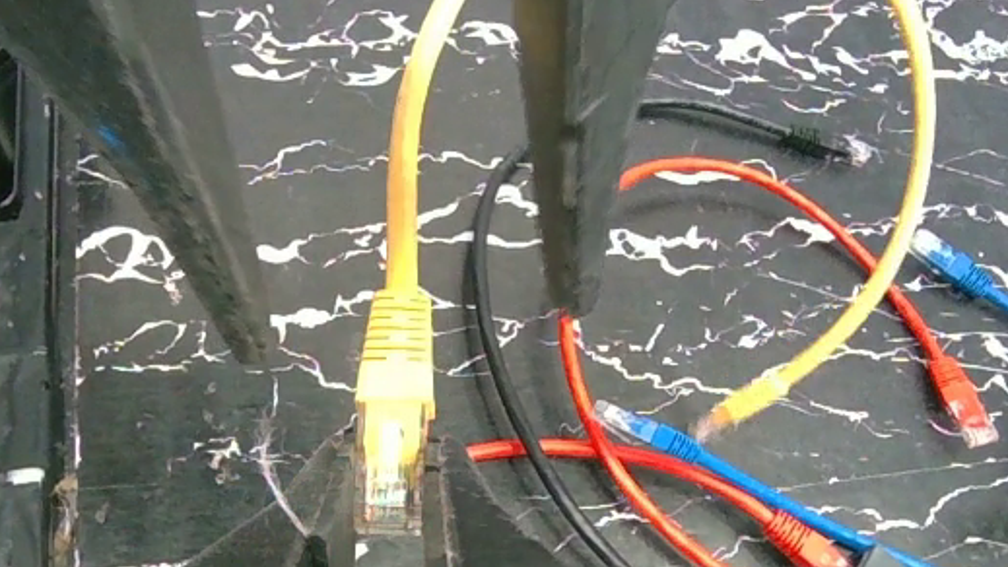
> How long is the yellow plug at <395, 364> at its longest point? Roughly is fine. Don't use digits.
Four centimetres
> Between the yellow plug at <395, 364> and the red plug at <956, 393>, which is at greater depth?
The red plug
> How distant is the red plug at <956, 393> from the yellow plug at <395, 364>? Roughly is fine. Don't use digits.
Thirty-three centimetres
